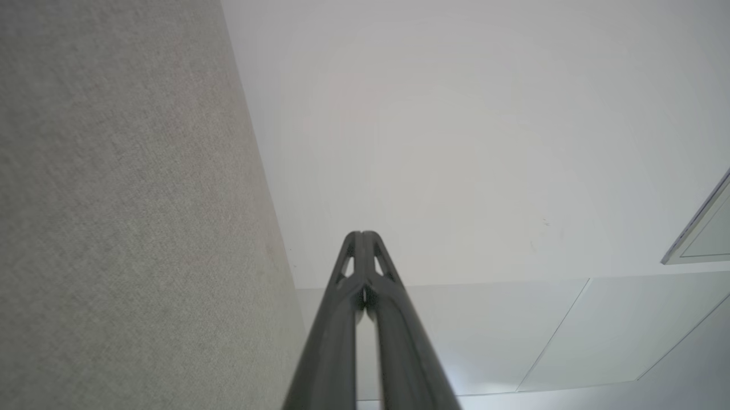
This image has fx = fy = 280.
- 3D dist the point at (120, 28) to the point at (96, 113): 5.8 cm
- 3D distance between the point at (169, 396) and the point at (102, 380): 6.2 cm
- the point at (159, 354) ↔ the point at (74, 188) distance: 12.5 cm
- sensor-to-point at (159, 354) distance: 18.6 cm
- the point at (74, 188) distance from viewpoint: 13.4 cm
